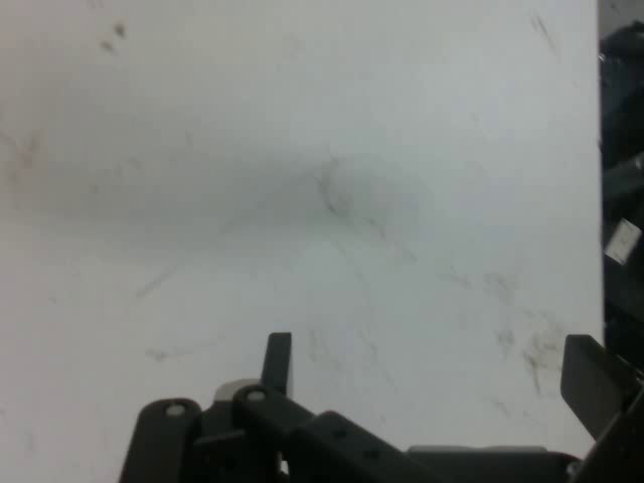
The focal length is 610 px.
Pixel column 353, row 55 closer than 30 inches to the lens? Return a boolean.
True
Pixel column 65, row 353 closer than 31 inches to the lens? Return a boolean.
True
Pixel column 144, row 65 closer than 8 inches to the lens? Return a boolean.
False
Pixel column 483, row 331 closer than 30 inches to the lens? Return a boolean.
True
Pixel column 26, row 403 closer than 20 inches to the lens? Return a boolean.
True
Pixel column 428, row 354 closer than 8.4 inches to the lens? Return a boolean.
False
